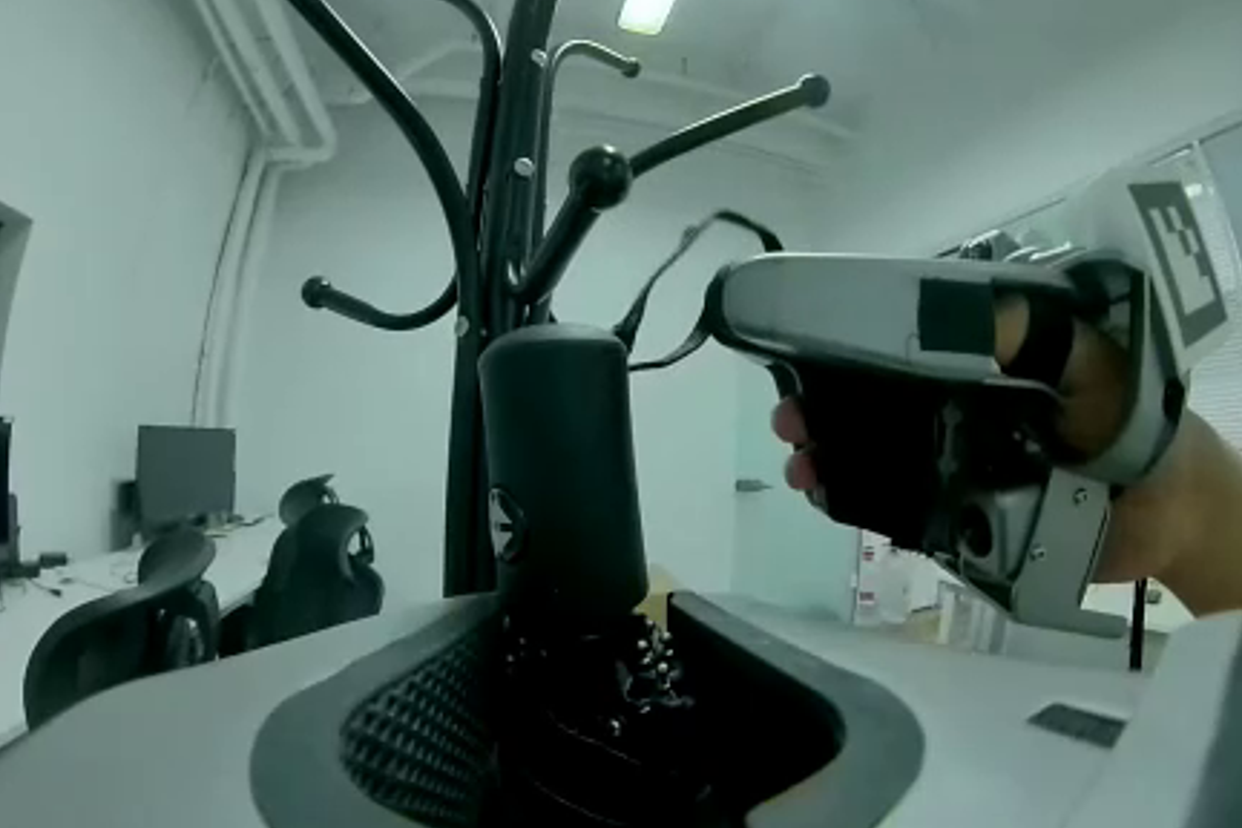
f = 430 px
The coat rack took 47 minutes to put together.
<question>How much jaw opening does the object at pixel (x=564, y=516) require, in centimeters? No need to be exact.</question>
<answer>3 centimetres</answer>
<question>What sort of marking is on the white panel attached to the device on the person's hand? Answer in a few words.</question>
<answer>A black-and-white square marker</answer>
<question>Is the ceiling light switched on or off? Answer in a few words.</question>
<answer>Switched on</answer>
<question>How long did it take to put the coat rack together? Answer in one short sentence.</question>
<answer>It took 47 minutes to put together.</answer>
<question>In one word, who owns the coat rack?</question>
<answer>Unknown</answer>
